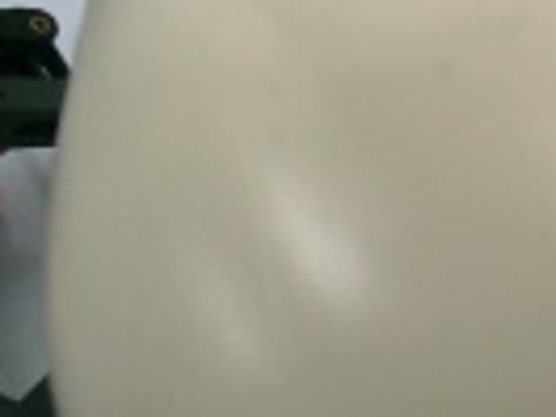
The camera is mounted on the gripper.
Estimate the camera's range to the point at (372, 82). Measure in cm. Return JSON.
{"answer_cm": 6}
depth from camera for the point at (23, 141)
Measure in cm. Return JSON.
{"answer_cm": 26}
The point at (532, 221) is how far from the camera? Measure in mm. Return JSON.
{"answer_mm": 53}
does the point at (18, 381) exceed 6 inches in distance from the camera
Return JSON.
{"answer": true}
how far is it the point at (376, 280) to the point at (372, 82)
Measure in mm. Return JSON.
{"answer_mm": 12}
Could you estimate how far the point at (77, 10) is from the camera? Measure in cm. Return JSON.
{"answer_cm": 37}
